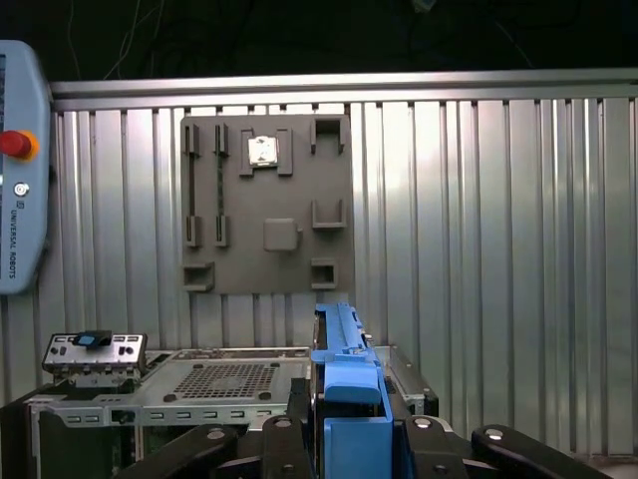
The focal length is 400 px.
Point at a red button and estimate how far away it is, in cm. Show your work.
Position in the image: (15, 144)
Edges: (15, 131), (15, 157)
Size in the image = 157 - 131 = 26 px
True size: about 2.9 cm
Depth = focal length * true size / size in the image = 400 * 2.9 / 26 = 44.6 cm
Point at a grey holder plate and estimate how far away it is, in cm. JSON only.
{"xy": [265, 205], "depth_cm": 48.3}
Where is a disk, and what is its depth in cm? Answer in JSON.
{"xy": [345, 364], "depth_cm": 13.4}
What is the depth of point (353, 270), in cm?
49.3
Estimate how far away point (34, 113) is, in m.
0.452
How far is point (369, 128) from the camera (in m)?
0.490
